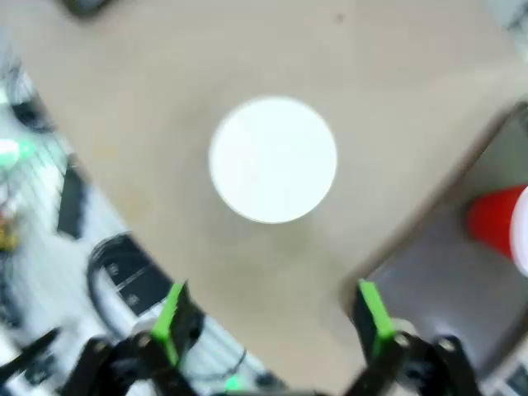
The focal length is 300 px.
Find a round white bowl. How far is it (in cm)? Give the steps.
Pixel: (273, 159)
Opposite edges: (209, 160), (337, 160)
Size in the image = 337 − 209 = 128 px
Physical size ≈ 11.5 cm
Depth = focal length × physical size ÷ size in the image = 300 × 11.5 ÷ 128 = 27.0 cm
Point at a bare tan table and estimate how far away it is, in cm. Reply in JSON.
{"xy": [124, 99], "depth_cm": 31.6}
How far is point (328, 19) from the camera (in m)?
0.30
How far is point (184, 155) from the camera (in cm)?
31.8
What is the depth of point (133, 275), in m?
0.46
